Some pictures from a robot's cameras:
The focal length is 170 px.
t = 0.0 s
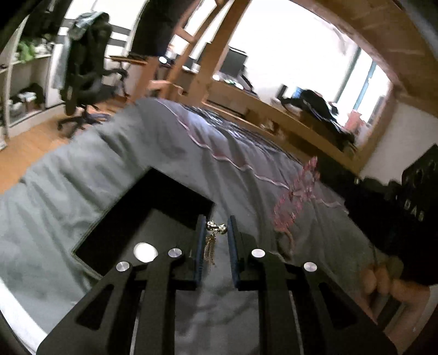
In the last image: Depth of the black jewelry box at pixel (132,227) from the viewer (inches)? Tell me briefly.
About 8.7 inches from the camera.
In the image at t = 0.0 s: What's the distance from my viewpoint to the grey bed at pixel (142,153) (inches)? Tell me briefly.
About 10.9 inches.
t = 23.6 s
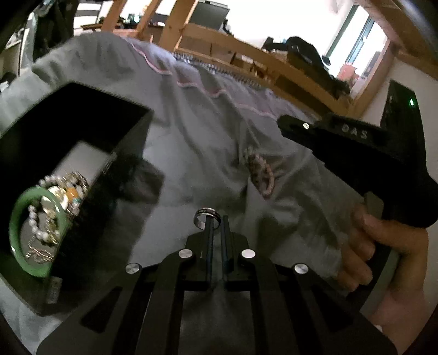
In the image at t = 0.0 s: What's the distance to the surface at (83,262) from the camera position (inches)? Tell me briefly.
Roughly 4.3 inches from the viewpoint.
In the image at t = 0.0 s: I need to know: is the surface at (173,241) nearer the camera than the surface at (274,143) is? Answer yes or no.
Yes.
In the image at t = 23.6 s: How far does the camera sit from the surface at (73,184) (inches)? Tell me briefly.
Approximately 4.5 inches.
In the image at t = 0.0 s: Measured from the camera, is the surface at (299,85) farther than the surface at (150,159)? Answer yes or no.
Yes.
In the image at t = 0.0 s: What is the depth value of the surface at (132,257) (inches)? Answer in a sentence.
I'd estimate 7.5 inches.
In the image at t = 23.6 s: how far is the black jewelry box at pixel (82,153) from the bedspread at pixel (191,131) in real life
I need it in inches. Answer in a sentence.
The distance is about 5.6 inches.
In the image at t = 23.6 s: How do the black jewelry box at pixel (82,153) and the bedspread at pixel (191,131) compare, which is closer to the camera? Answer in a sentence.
The black jewelry box is nearer.
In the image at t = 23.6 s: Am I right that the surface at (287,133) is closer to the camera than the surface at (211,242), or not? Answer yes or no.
No.
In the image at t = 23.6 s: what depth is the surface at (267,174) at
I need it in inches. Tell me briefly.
Depth: 9.2 inches.
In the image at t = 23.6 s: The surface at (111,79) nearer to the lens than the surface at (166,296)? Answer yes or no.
No.
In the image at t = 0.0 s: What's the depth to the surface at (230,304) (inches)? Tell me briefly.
Somewhere near 7.5 inches.
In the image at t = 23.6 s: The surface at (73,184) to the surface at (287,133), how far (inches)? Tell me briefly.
Roughly 8.7 inches.
